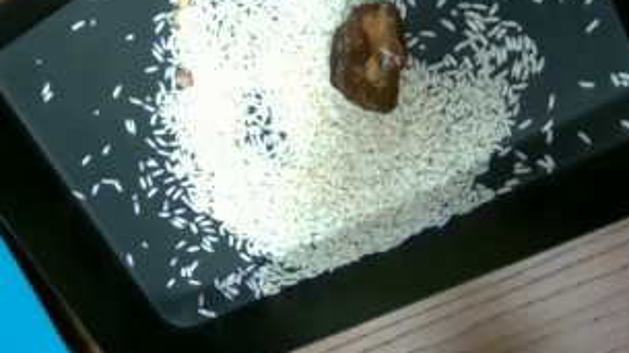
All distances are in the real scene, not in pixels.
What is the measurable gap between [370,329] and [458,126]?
0.370 ft

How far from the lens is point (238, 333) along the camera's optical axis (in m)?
0.329

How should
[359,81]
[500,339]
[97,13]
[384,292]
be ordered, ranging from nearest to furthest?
[359,81], [97,13], [384,292], [500,339]

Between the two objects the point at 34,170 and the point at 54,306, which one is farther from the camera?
the point at 54,306

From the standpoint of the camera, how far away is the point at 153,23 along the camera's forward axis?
0.927 feet

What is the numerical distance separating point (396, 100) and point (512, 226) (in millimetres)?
78

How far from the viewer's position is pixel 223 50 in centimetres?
28.5

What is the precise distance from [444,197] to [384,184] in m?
0.027

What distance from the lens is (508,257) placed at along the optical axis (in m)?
0.281

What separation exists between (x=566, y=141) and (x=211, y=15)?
15.8 centimetres

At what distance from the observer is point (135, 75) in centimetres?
29.3

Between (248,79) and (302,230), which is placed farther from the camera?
(302,230)

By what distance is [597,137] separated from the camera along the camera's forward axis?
288mm

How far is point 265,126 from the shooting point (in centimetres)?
29.7

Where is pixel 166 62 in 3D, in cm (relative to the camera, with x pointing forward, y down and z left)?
(28.9, -5.0, 6.5)

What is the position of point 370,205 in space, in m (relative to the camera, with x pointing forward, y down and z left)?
(0.307, 0.013, -0.024)

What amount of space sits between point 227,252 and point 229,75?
0.088m

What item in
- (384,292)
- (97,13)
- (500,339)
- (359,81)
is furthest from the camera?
(500,339)

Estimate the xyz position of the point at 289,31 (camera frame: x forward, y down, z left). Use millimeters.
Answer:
(279, -60, 11)

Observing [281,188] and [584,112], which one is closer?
[584,112]

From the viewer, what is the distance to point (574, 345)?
1.080 ft

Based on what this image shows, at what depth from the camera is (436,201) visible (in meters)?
0.304

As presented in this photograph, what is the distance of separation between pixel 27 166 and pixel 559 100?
23.8 cm
